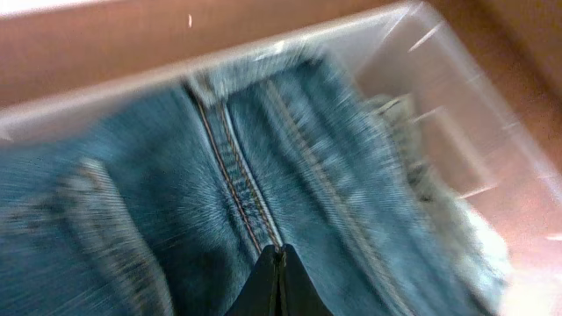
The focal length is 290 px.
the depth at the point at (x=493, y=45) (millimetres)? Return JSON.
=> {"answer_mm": 592}
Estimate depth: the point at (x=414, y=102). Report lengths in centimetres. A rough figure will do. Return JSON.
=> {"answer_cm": 30}
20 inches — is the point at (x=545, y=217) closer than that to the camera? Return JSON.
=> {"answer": true}
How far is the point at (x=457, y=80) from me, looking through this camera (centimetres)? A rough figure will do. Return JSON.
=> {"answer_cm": 26}
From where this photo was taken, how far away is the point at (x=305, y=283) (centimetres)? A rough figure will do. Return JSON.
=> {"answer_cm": 7}
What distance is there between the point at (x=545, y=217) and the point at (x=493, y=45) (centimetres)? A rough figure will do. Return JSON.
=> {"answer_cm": 50}
